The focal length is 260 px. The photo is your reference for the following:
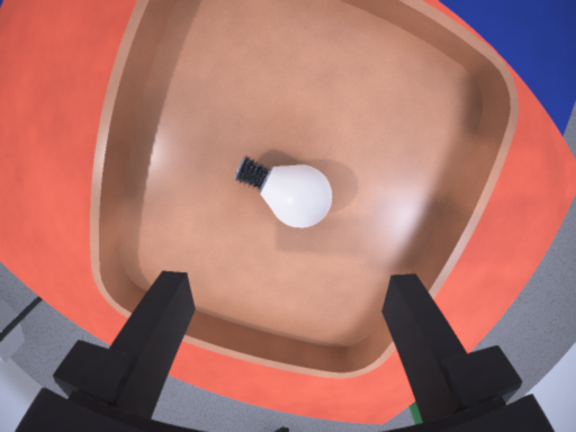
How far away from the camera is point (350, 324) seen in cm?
16.9

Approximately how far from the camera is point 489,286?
16.5cm

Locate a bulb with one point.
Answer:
(289, 190)

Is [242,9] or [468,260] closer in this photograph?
[242,9]

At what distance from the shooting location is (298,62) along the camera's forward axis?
4.48 inches

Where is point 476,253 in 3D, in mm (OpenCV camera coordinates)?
(136, 27, 154)

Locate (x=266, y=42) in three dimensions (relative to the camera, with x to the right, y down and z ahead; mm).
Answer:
(-11, -86, 110)

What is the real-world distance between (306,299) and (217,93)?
0.13 meters

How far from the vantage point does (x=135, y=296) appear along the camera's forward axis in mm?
152

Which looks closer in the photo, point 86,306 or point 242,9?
point 242,9

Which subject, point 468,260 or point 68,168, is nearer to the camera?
point 68,168

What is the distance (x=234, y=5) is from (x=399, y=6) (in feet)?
0.27

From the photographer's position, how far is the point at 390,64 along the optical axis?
0.11 m

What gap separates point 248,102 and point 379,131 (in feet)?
0.23

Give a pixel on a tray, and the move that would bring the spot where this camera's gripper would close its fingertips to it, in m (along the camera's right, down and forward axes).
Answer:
(294, 100), offset (0.003, -0.087, 0.024)

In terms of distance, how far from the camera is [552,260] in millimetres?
1174

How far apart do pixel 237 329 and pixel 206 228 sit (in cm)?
7.4

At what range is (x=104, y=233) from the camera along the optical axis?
0.12 m

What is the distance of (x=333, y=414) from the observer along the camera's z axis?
22.3cm
